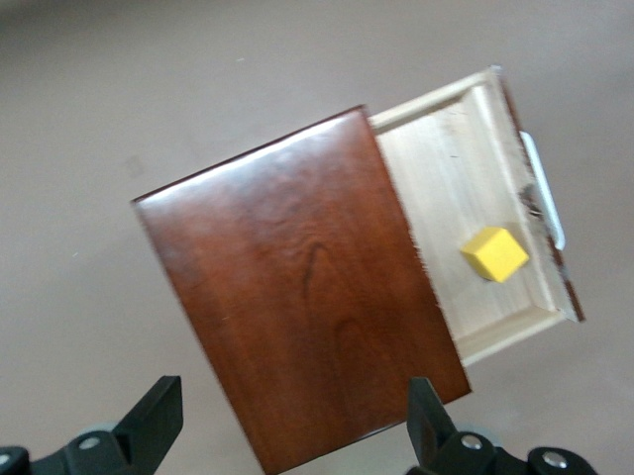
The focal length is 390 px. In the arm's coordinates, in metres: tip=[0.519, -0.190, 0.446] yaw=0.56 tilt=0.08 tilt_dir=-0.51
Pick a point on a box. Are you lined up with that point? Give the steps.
Box: at (306, 298)
Going straight down, the gripper lands at: (301, 265)
Offset right in the picture: about 0.004 m
Offset up in the picture: about -0.035 m
Picture right, in the arm's axes = (cos(yaw), sin(yaw)) = (cos(0.56), sin(0.56)) = (0.847, 0.531)
Picture up, in the arm's axes = (-sin(yaw), cos(yaw)) = (-0.531, 0.847)
Move = offset right * picture right + offset up * picture up = 0.004 * (0.847, 0.531) + (-0.035) * (-0.531, 0.847) = (0.022, -0.028) m
Goal = tip + move = (0.519, -0.190) + (0.022, -0.028) = (0.541, -0.218) m
Distance to move = sqrt(0.022^2 + (-0.028)^2) = 0.036 m
Lined up (within 0.02 m)? 0.036 >= 0.02, so no
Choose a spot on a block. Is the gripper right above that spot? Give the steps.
Block: at (494, 253)
Going straight down, the gripper lands at: (301, 265)
Offset right in the picture: about 0.232 m
Offset up in the picture: about -0.004 m
Picture right, in the arm's axes = (cos(yaw), sin(yaw)) = (cos(0.56), sin(0.56)) = (0.847, 0.531)
Picture up, in the arm's axes = (-sin(yaw), cos(yaw)) = (-0.531, 0.847)
Move = offset right * picture right + offset up * picture up = 0.232 * (0.847, 0.531) + (-0.004) * (-0.531, 0.847) = (0.199, 0.120) m
Goal = tip + move = (0.519, -0.190) + (0.199, 0.120) = (0.718, -0.070) m
Distance to move = sqrt(0.199^2 + 0.120^2) = 0.232 m
Lined up (within 0.02 m)? 0.232 >= 0.02, so no
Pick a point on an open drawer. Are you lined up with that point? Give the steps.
Open drawer: at (475, 199)
Going straight down, the gripper lands at: (301, 265)
Offset right in the picture: about 0.226 m
Offset up in the picture: about 0.060 m
Picture right, in the arm's axes = (cos(yaw), sin(yaw)) = (cos(0.56), sin(0.56)) = (0.847, 0.531)
Picture up, in the arm's axes = (-sin(yaw), cos(yaw)) = (-0.531, 0.847)
Move = offset right * picture right + offset up * picture up = 0.226 * (0.847, 0.531) + 0.060 * (-0.531, 0.847) = (0.160, 0.171) m
Goal = tip + move = (0.519, -0.190) + (0.160, 0.171) = (0.679, -0.019) m
Distance to move = sqrt(0.160^2 + 0.171^2) = 0.234 m
Lined up (within 0.02 m)? 0.234 >= 0.02, so no
